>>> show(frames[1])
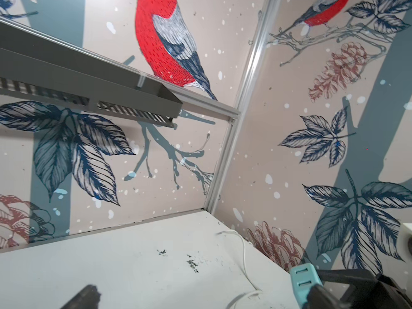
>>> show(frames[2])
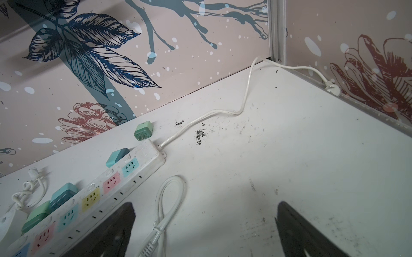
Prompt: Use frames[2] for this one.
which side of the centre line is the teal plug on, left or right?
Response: left

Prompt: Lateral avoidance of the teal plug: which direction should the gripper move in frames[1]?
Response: left

